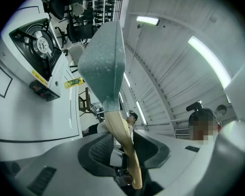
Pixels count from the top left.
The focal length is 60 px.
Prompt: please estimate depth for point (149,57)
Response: Approximately 2.05 meters.

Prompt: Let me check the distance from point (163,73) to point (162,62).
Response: They're about 0.39 meters apart.

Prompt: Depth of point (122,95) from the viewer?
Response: About 5.04 meters from the camera.

